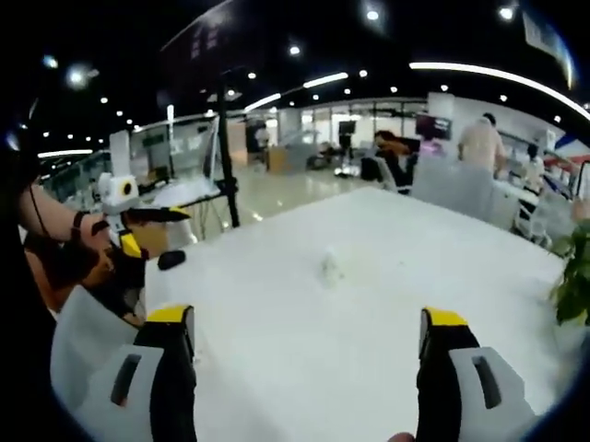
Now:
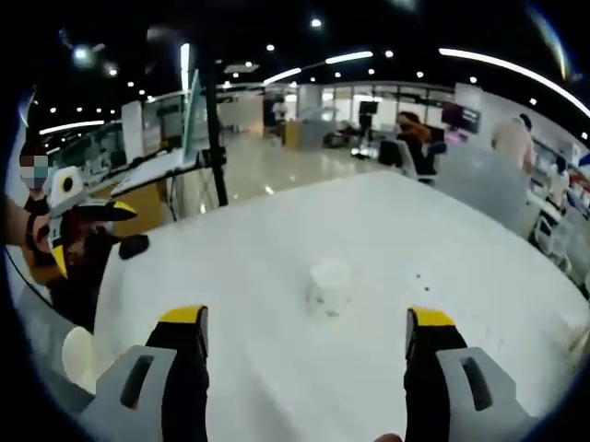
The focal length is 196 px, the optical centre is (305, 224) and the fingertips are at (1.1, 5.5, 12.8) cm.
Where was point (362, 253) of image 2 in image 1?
[355, 247]
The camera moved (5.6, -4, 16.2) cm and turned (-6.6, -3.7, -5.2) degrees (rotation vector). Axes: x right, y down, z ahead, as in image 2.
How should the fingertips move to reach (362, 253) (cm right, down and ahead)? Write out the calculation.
Match in image 1: (355, 247)
Lens distortion: small
Without the rotation = (355, 247) rotated by (6.6, 3.7, 5.2) degrees = (367, 230)
Shift in y = 230 - 253 = -23 px
Pixels from centre = 230 - 224 = 6 px
Depth = (focal length * move down - pixels from centre * move ahead) / shift = (196 * (-4) - 6 * 16.2) / (-23) = (-784 - 97.2) / (-23) = -881.2 / (-23) = 38.3 cm
Right of the camera ≈ 11.6 cm
Down from the camera ≈ 6.0 cm
Offset = (right, down, depth) - fingertips = (11.6, 6.0, 38.3) - (1.1, 5.5, 12.8) = (10.5, 0.5, 25.5) cm
Between the fingers? no
